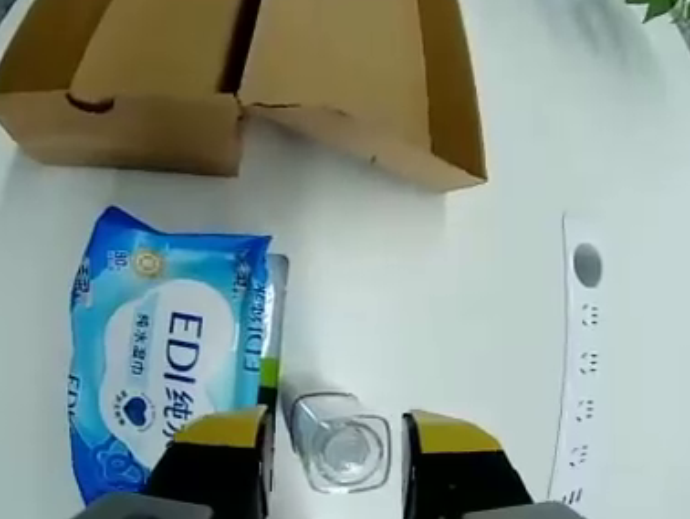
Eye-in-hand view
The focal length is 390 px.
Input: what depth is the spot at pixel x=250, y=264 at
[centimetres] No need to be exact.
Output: About 20 cm.
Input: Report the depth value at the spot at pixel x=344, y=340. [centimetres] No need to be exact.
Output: About 24 cm.
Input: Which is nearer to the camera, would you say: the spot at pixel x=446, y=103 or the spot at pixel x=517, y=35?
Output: The spot at pixel x=446, y=103.
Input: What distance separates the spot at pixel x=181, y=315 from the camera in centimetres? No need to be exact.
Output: About 19 cm.
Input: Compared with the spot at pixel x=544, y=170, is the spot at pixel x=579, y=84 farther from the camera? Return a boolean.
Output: True
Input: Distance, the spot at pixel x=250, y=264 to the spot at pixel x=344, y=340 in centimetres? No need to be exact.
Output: About 8 cm.
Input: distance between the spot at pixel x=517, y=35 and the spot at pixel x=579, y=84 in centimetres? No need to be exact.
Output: About 9 cm.
